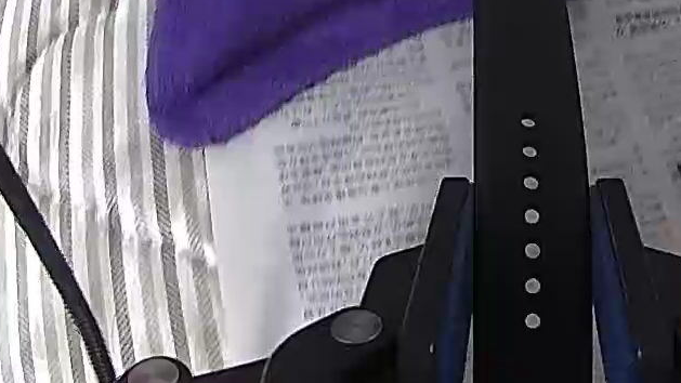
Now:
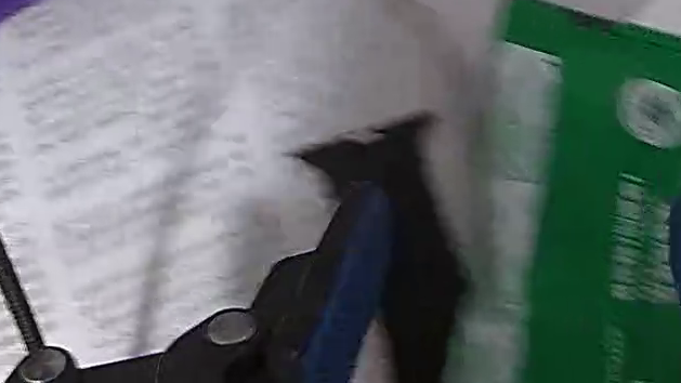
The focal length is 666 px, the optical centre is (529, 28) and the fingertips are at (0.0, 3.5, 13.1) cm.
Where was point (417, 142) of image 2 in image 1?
out of view
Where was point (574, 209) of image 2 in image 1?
out of view
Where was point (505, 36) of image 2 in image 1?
out of view
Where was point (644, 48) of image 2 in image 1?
out of view
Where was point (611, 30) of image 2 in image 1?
out of view
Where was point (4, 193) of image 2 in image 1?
[440, 159]
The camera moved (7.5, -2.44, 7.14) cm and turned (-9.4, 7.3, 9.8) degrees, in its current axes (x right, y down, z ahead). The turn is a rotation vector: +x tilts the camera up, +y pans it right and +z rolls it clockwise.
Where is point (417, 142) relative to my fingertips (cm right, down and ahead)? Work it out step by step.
In image 1: out of view, so can't triangulate
Depth by eye ~ 14.5 cm
Right of the camera = (x - centre x) * depth / focal length = (417 - 529) * 14.5 / 666 = -2.4 cm
Down from the camera = (y - centre y) * depth / focal length = (142 - 28) * 14.5 / 666 = 2.5 cm
Offset = (right, down, depth) - fingertips = (-2.4, 2.5, 14.5) - (0.0, 3.5, 13.1) = (-2.4, -1.0, 1.4) cm
Between the fingers? no
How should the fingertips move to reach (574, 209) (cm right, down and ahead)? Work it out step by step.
In image 1: out of view, so can't triangulate
Depth by eye ~ 13.8 cm
Right of the camera ~ 1.0 cm
Down from the camera ~ 3.9 cm
Offset = (right, down, depth) - fingertips = (1.0, 3.9, 13.8) - (0.0, 3.5, 13.1) = (1.0, 0.4, 0.7) cm
Between the fingers? maybe
